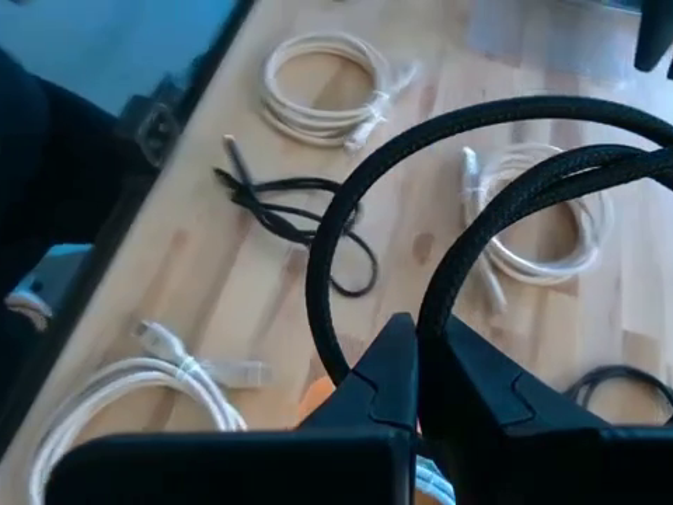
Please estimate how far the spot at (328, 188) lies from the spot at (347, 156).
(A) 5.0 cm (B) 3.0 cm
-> (A)
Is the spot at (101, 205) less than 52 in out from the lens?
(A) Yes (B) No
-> (A)
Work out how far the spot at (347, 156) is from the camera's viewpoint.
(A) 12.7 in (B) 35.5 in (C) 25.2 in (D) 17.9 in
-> (D)
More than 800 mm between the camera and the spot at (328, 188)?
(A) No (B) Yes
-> (A)
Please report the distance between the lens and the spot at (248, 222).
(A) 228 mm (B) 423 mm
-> (B)
